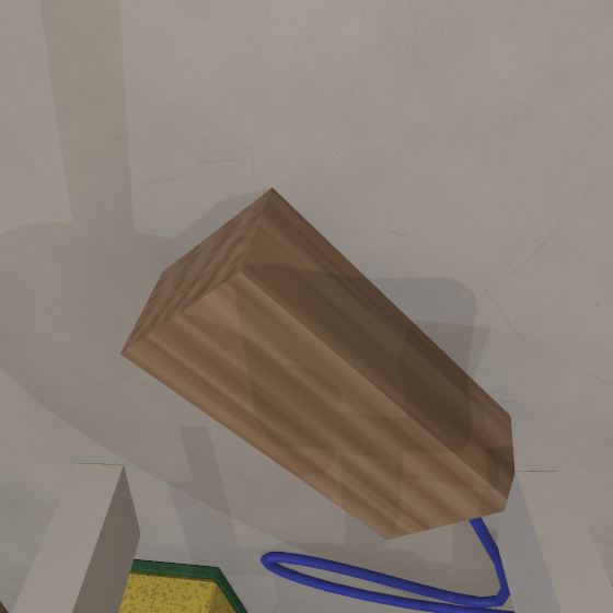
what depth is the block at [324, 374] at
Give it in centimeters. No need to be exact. 14 centimetres
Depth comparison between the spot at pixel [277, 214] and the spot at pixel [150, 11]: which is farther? the spot at pixel [277, 214]
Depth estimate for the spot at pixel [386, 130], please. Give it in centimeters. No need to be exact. 13 centimetres
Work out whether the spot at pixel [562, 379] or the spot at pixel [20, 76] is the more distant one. the spot at pixel [562, 379]
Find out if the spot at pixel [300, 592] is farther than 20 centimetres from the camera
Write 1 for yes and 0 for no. 1
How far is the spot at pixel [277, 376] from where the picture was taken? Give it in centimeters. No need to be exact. 14 centimetres
